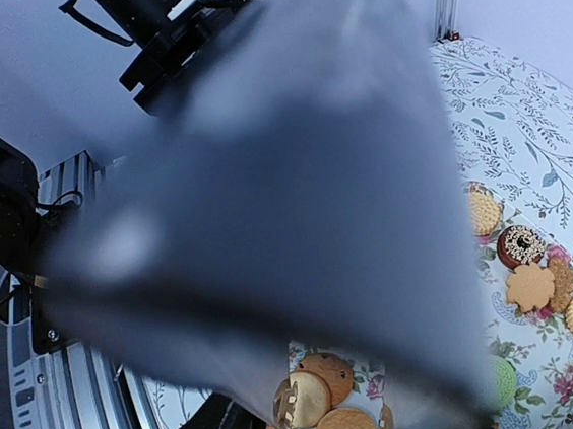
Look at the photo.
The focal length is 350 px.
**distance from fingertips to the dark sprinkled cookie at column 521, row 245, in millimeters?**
Something like 245 mm.

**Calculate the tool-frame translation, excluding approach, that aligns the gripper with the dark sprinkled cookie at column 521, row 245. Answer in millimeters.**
You'd move 171 mm right and 73 mm down.

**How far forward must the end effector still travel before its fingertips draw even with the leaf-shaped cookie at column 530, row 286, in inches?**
4.8 in from the fingertips.

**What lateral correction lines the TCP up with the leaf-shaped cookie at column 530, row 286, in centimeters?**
16.6 cm right, more or less.

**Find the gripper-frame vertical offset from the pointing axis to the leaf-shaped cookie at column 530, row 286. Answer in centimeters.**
You'd move 8.8 cm down.

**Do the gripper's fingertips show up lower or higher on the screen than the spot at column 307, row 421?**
The gripper's fingertips are higher in the camera image.

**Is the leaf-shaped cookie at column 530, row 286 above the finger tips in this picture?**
Yes.

